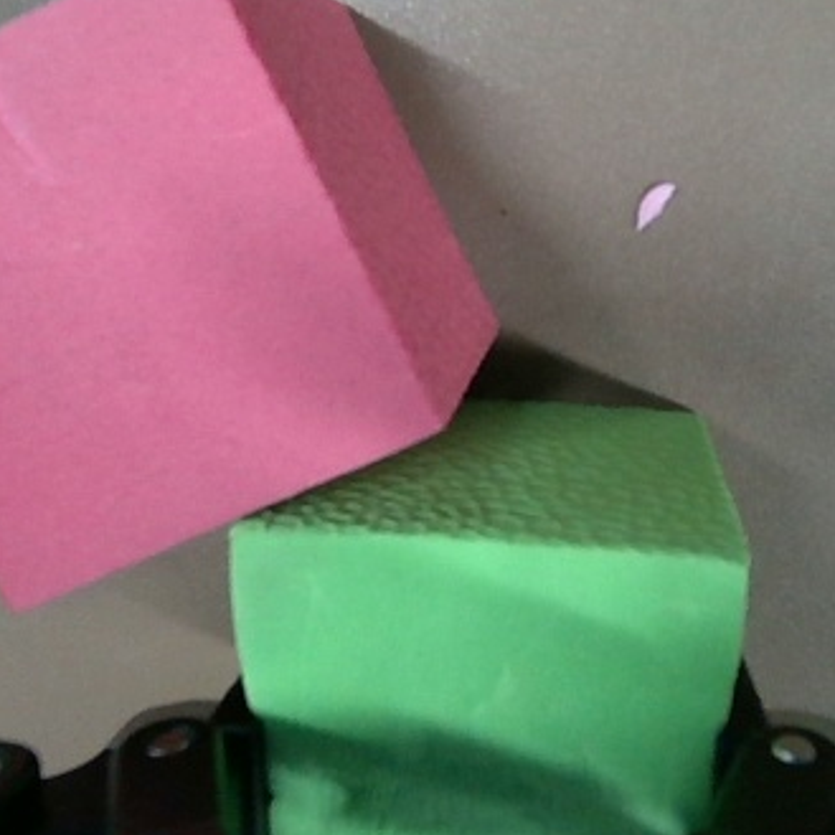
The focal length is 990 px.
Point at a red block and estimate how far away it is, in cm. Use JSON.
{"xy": [105, 265], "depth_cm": 10.7}
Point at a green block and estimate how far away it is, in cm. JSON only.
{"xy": [486, 648], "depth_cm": 11.3}
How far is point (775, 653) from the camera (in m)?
0.179
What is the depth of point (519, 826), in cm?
11.8
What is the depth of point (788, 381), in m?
0.170
